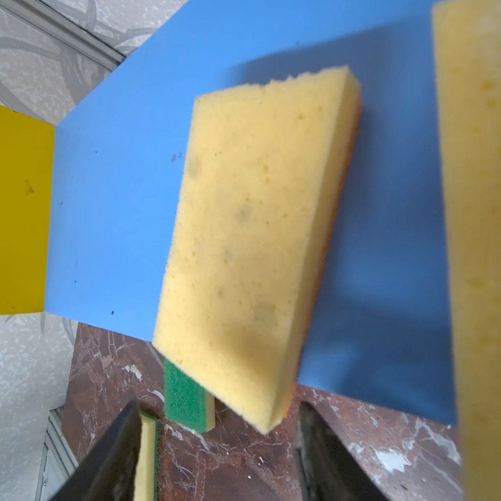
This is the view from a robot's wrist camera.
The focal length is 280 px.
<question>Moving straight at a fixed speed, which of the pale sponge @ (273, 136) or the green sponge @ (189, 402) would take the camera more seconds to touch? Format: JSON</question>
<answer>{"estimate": "the green sponge"}</answer>
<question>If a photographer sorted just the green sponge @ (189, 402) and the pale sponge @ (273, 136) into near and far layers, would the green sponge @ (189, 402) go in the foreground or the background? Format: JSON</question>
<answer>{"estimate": "the background"}</answer>
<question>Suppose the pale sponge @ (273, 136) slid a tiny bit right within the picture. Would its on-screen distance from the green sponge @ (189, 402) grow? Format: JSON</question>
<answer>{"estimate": "yes"}</answer>
